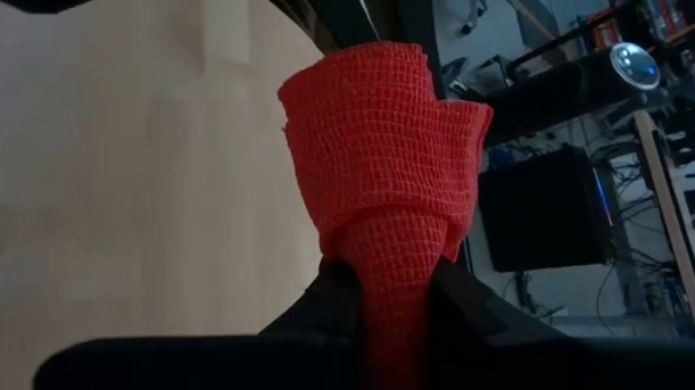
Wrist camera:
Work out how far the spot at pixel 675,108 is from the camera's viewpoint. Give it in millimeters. 2196 mm
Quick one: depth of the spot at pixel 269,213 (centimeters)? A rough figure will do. 33 cm
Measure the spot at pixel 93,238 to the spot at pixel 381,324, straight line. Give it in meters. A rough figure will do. 0.23 m
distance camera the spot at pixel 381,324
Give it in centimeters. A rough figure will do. 8 cm
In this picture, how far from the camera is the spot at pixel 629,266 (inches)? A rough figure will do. 96 in
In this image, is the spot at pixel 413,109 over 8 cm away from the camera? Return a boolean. True
